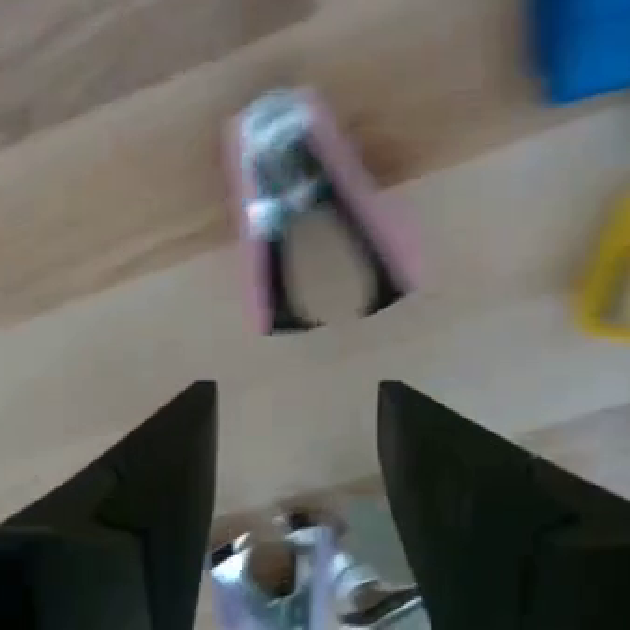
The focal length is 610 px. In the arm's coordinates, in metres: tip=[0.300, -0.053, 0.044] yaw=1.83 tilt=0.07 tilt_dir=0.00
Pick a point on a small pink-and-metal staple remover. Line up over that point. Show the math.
Small pink-and-metal staple remover: at (302, 205)
Going straight down, the gripper lands at: (291, 310)
Error right in the image ~ 0.003 m
Error up in the image ~ 0.026 m
Image right, in the arm's axes = (cos(yaw), sin(yaw)) = (cos(1.83), sin(1.83)) = (-0.256, 0.967)
Image up, in the arm's axes = (-sin(yaw), cos(yaw)) = (-0.967, -0.256)
Move = error right * image right + error up * image up = 0.003 * (-0.256, 0.967) + 0.026 * (-0.967, -0.256) = (-0.026, -0.004) m
Target = tip + move = (0.300, -0.053) + (-0.026, -0.004) = (0.274, -0.057) m
Length of the move = sqrt((-0.026)**2 + (-0.004)**2) = 0.026 m
Lined up before moving (within 0.02 m)? 0.026 >= 0.02, so no
